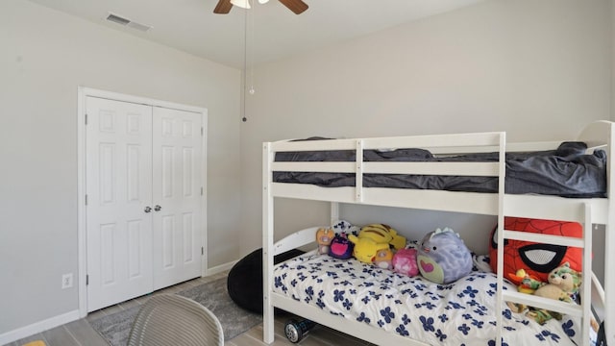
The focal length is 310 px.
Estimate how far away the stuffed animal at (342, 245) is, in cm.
258.0
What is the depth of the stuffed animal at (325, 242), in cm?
272.1
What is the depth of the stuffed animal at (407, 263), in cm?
217.8
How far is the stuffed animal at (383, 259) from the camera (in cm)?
233.4
